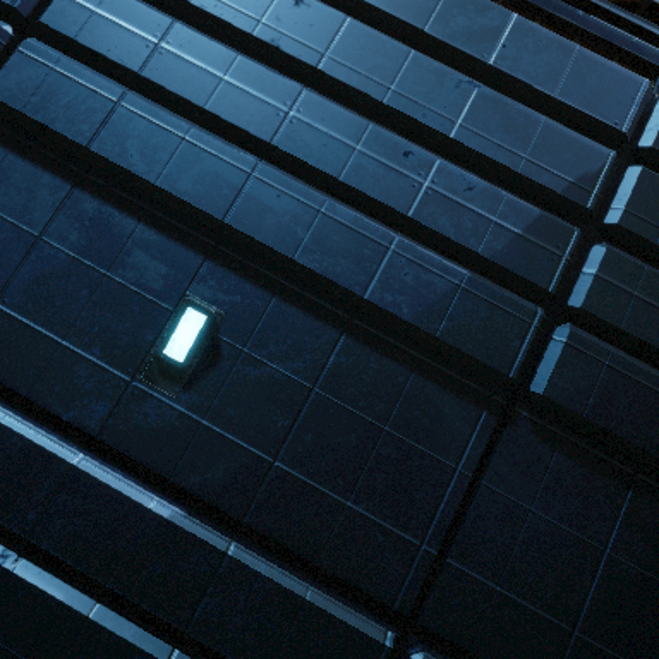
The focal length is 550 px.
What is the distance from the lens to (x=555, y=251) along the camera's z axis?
5.37 metres

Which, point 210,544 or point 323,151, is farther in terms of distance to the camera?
point 323,151

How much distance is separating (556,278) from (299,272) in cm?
245

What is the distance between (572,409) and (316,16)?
181 inches

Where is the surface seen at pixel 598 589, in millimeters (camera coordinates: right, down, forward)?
(2376, 2297, 5184)

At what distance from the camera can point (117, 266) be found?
16.9 feet

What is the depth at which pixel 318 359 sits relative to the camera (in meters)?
5.21

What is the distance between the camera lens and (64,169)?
17.1 ft

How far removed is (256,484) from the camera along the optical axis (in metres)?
5.00

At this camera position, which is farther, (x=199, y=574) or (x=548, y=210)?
(x=548, y=210)

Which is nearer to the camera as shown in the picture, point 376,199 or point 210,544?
point 210,544

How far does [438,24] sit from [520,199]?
80.2 inches

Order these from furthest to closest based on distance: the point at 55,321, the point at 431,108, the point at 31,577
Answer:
the point at 431,108 > the point at 55,321 > the point at 31,577

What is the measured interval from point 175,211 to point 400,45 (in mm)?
2866

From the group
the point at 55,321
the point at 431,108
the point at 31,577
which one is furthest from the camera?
the point at 431,108

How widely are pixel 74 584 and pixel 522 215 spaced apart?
17.2ft

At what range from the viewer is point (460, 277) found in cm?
524

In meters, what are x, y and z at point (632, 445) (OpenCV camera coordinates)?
(2.72, 1.03, 5.20)

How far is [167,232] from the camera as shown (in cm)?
523

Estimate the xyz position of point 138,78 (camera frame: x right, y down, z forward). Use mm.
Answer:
(-1911, -2511, 5231)

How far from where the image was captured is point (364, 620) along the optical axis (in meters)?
4.80

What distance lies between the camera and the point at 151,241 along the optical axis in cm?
521

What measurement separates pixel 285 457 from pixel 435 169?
122 inches
